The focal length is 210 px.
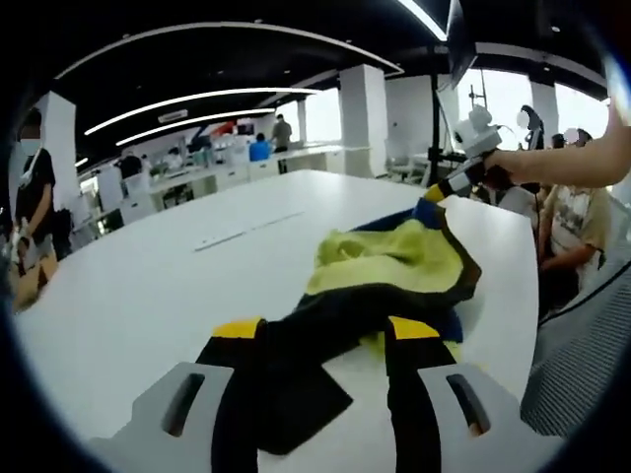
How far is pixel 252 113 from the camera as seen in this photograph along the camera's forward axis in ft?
18.136

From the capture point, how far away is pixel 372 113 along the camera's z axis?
361.7 centimetres

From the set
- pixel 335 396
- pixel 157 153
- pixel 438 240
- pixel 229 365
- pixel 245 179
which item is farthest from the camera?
pixel 157 153

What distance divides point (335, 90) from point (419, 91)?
6.760 ft

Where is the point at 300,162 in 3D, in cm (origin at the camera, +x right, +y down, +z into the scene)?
(-39.9, -119.6, 334.8)

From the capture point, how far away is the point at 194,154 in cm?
453.1

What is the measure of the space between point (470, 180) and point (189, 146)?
6.392 m

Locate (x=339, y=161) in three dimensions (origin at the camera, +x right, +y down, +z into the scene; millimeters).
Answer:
(246, -1152, 3185)

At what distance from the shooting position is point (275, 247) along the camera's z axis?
1.294 ft

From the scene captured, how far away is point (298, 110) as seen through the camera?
540.1 centimetres

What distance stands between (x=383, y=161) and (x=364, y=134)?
708 millimetres

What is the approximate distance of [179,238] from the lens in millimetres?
472

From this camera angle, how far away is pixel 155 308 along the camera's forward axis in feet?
0.763

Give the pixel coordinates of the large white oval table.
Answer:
[147,296]

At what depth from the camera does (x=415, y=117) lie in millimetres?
3783

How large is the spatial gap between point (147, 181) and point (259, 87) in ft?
13.081

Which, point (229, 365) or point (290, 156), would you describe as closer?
point (229, 365)

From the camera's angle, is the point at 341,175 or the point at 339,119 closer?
the point at 341,175
